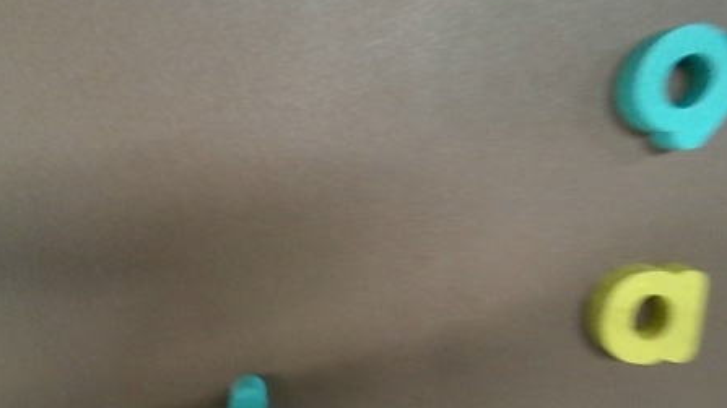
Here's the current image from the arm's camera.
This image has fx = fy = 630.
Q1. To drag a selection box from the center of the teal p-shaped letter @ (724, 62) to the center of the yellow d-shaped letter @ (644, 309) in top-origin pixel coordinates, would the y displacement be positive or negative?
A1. Positive

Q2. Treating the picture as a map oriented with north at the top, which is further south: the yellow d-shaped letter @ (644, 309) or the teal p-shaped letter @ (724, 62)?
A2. The yellow d-shaped letter

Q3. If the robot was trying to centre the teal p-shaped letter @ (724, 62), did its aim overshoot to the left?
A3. Yes

